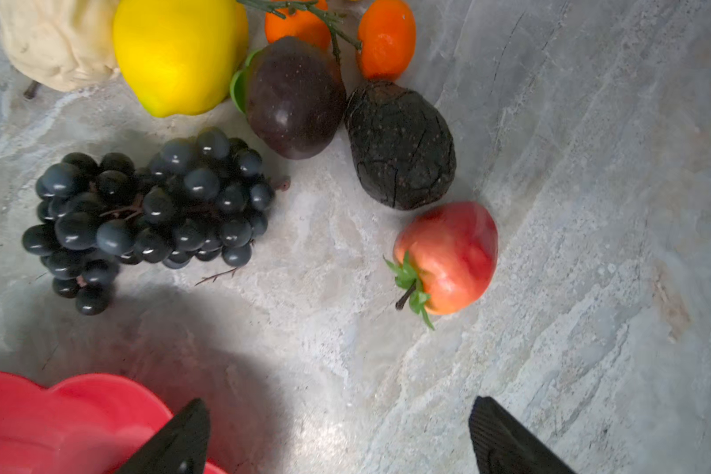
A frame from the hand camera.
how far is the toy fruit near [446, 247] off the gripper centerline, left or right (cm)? Right 6.1 cm
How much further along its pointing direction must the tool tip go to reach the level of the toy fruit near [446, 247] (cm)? 8.7 cm
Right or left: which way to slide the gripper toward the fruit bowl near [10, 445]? Left
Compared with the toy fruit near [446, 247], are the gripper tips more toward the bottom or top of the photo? Bottom
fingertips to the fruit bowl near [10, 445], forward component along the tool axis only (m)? 0.063 m
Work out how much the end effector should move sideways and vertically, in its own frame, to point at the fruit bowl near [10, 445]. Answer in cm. Left 22.7 cm / down 12.1 cm
